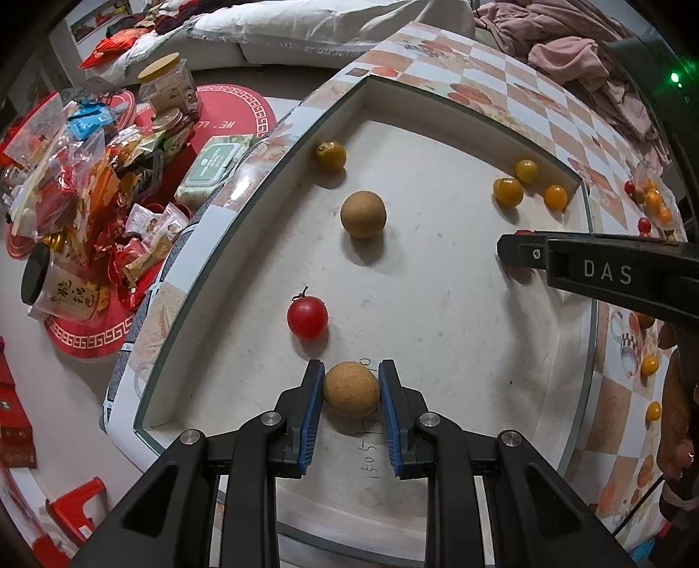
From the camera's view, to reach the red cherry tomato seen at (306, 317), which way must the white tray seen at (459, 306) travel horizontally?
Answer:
left
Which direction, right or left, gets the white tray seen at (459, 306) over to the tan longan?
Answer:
left
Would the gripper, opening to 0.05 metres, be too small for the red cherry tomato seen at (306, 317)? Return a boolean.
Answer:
False
